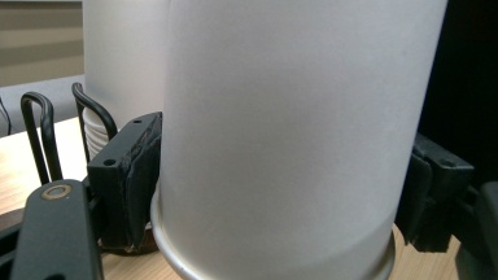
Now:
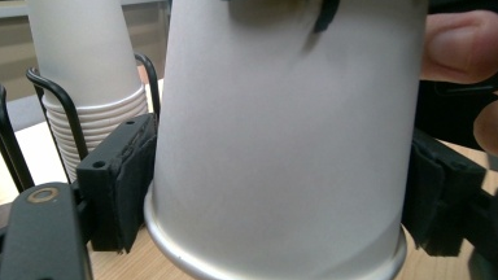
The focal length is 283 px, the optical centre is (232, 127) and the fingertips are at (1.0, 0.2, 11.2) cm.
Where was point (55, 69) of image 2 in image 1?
[101, 90]
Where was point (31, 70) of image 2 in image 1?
[77, 86]
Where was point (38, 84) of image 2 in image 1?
[81, 102]
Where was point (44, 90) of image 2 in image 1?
[87, 108]
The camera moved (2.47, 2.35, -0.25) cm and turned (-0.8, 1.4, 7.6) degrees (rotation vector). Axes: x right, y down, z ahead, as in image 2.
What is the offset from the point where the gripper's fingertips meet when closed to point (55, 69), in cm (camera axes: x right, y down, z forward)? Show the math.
Match in image 1: (101, 90)
Lens distortion: small
Without the rotation = (101, 90) rotated by (0.8, -1.4, -7.6) degrees = (88, 104)
Disparity in y = 104 - 69 = 35 px
Pixels from centre = 104 - 127 = -23 px
Depth = (focal length * move down - pixels from centre * move ahead) / disparity = (283 * 2.35 - (-23) * (-0.25)) / 35 = (665.05 - 5.75) / 35 = 659.3 / 35 = 18.8 cm
Right of the camera = (x - centre x) * depth / focal length = (55 - 232) * 18.8 / 283 = -11.8 cm
Down from the camera = (y - centre y) * depth / focal length = (69 - 127) * 18.8 / 283 = -3.9 cm
Offset = (right, down, depth) - fingertips = (-11.8, -3.9, 18.8) - (1.0, 0.2, 11.2) = (-12.8, -4.1, 7.6) cm
Between the fingers? no
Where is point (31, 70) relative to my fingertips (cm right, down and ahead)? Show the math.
Match in image 1: (77, 86)
Lens distortion: small
Without the rotation = (77, 86) rotated by (0.8, -1.4, -7.6) degrees = (63, 103)
Disparity in y = 103 - 70 = 33 px
Pixels from centre = 103 - 127 = -24 px
Depth = (focal length * move down - pixels from centre * move ahead) / disparity = (283 * 2.35 - (-24) * (-0.25)) / 33 = (665.05 - 6) / 33 = 659.05 / 33 = 20.0 cm
Right of the camera ~ -14.4 cm
Down from the camera ~ -4.1 cm
Offset = (right, down, depth) - fingertips = (-14.4, -4.1, 20.0) - (1.0, 0.2, 11.2) = (-15.4, -4.3, 8.8) cm
Between the fingers? no
